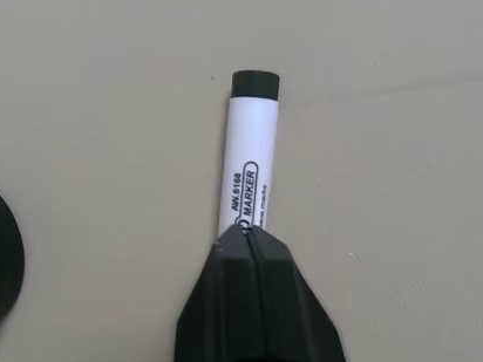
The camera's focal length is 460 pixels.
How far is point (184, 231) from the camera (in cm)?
15.3
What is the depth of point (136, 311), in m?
0.159
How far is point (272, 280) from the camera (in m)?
0.097
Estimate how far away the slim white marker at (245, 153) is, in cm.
13.7
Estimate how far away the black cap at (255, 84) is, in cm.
14.0
